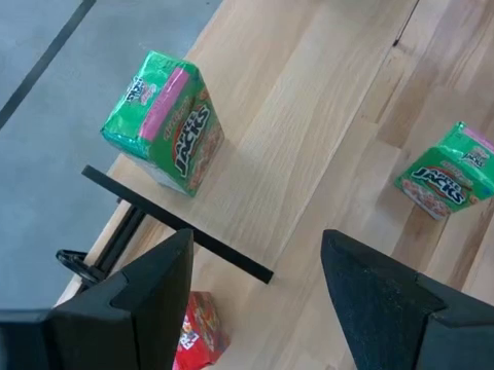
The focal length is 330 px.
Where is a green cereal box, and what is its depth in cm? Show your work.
Pixel: (459, 174)
Endpoints: (432, 147), (481, 199)
Apparent size = sqrt((481 - 432)^2 + (199 - 147)^2) = 71 px
Physical size: about 7.3 cm
Distance = focal length * physical size / apparent size = 330 * 7.3 / 71 = 33.9 cm
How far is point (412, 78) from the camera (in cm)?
48.9
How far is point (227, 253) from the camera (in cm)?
27.6
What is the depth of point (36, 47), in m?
1.729
